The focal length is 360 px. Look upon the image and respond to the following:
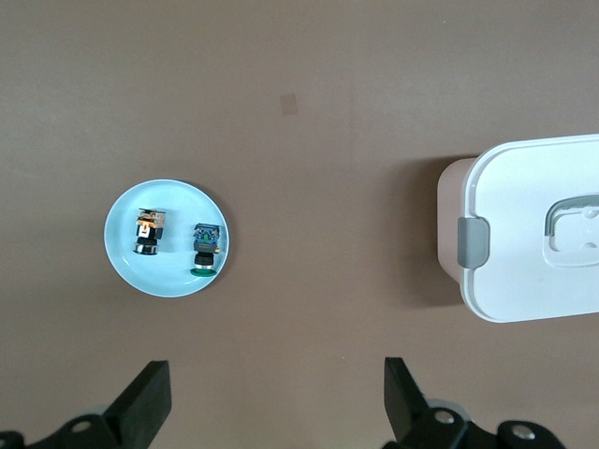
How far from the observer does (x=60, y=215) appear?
0.548 metres

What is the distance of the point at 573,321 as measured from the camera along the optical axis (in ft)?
2.162

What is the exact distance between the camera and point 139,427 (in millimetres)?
122

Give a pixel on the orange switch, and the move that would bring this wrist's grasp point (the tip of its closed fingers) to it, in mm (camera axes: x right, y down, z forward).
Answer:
(146,231), offset (-218, -58, 364)

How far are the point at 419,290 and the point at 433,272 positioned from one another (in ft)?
0.127

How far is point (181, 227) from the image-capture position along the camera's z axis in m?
0.565

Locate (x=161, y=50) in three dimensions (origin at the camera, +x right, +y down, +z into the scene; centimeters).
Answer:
(-20.2, -25.4, 51.4)

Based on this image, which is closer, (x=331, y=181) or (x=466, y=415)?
(x=331, y=181)

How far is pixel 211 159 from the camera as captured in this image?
1.805 ft

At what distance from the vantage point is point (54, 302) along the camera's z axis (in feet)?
1.882

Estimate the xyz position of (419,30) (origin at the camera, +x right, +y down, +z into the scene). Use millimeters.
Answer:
(175, -296, 537)

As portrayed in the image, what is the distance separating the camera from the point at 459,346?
64.9cm

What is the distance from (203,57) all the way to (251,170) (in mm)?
175

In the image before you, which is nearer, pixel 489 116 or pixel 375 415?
pixel 489 116

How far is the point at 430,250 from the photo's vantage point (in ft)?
1.995

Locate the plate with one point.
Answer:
(175,200)

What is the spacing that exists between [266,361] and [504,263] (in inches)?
15.95

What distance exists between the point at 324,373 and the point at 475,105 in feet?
1.681

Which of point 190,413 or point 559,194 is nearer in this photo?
point 559,194
